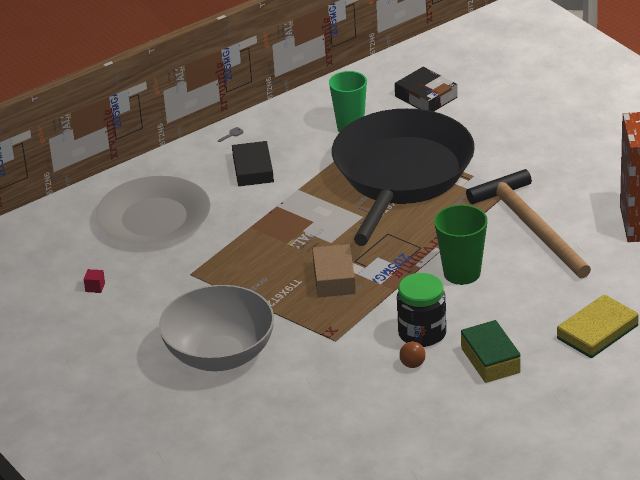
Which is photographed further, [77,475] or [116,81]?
[116,81]

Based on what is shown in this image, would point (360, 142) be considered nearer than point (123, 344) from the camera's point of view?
No

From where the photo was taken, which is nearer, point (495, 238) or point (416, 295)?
point (416, 295)

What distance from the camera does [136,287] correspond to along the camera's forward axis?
3.724 meters

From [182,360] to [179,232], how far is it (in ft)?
1.184

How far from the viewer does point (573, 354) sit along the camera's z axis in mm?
3533

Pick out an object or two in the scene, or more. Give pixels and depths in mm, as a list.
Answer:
- hammer (528, 216): 3775 mm
- bowl (217, 326): 3621 mm

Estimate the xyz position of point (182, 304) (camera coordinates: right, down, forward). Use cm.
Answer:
(-21.2, 10.0, 360.6)

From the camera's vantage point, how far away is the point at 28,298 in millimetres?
3717

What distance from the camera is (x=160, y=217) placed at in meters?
3.864

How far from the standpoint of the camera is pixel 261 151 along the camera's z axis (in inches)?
156.10

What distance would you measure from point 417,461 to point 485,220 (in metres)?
0.464

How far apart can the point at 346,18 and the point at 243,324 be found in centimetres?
86.5

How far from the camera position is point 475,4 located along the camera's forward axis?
445.2 cm

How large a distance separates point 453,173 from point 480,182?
0.164ft

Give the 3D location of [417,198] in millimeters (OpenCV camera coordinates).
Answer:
(161, -68, 3847)

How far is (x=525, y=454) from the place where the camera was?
3.362m

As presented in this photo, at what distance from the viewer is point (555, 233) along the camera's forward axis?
12.250 feet
